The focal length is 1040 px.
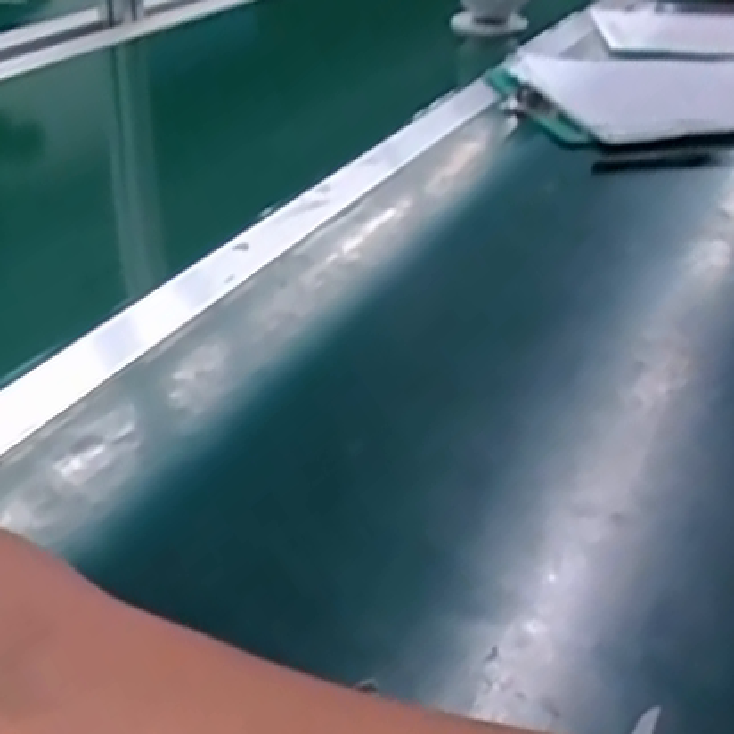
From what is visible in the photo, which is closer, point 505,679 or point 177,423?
point 505,679

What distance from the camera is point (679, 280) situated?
0.655 m

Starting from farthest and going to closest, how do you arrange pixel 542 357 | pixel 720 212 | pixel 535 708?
pixel 720 212, pixel 542 357, pixel 535 708

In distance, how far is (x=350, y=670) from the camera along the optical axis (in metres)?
0.380

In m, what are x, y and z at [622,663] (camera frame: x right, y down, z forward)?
(0.094, 0.109, 0.388)

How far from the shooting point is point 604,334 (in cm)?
58.2

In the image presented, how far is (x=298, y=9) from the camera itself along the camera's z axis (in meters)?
1.415

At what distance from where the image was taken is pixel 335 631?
396mm

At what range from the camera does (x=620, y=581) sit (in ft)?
1.395

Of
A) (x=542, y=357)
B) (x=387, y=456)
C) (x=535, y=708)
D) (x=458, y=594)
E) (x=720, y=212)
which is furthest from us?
(x=720, y=212)

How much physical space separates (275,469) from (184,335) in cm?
12.4

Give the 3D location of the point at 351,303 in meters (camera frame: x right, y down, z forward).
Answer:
(-0.009, -0.037, 0.604)

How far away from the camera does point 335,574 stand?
1.388ft

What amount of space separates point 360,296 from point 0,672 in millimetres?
350

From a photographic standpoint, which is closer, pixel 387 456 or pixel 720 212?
pixel 387 456

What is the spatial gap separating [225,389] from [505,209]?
0.297 m

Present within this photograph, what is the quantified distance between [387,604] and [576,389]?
18.2cm

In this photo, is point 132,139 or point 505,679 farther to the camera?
point 132,139

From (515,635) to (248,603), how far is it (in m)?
0.103

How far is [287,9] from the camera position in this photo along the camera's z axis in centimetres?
142.4

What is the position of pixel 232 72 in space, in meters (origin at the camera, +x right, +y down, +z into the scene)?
(-0.189, -0.414, 1.451)

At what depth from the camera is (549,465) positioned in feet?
1.587

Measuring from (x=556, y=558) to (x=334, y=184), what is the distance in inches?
16.12
